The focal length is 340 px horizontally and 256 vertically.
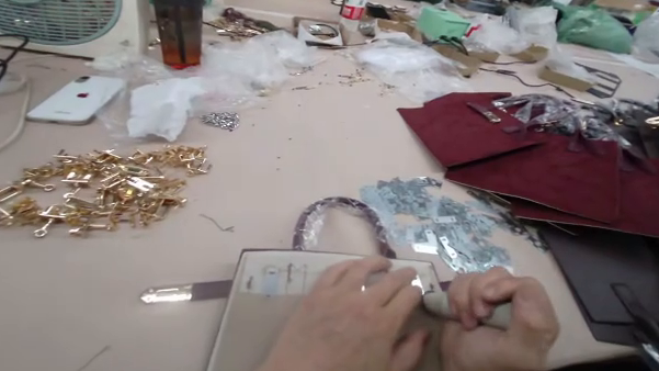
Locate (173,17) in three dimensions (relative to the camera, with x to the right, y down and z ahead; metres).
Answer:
(-0.288, -0.401, 0.559)

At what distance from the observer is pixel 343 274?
0.368m

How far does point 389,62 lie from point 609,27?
1.527m

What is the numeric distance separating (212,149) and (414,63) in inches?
23.52

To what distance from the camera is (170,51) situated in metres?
0.606

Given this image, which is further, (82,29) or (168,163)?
(82,29)

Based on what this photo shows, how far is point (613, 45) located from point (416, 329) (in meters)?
2.057

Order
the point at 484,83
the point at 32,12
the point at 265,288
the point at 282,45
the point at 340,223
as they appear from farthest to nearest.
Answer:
the point at 484,83 → the point at 282,45 → the point at 32,12 → the point at 340,223 → the point at 265,288

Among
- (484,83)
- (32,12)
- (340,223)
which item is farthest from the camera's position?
(484,83)

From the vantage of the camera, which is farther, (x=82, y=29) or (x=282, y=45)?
(x=282, y=45)

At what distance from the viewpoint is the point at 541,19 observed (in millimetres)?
1207

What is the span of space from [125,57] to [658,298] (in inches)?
34.71

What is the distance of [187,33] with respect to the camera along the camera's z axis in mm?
587

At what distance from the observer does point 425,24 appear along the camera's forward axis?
935mm

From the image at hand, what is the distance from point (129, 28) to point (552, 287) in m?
0.823

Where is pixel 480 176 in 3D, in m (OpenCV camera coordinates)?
(0.241, -0.019, 0.546)

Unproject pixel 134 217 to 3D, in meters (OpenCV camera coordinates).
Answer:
(-0.213, 0.041, 0.423)

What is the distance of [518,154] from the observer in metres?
0.563

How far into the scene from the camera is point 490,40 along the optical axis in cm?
103.4

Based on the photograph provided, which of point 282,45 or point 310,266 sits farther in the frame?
point 282,45

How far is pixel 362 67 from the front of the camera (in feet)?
2.602

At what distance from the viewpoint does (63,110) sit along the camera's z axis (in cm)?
50.8

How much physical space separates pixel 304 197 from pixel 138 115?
0.286 metres
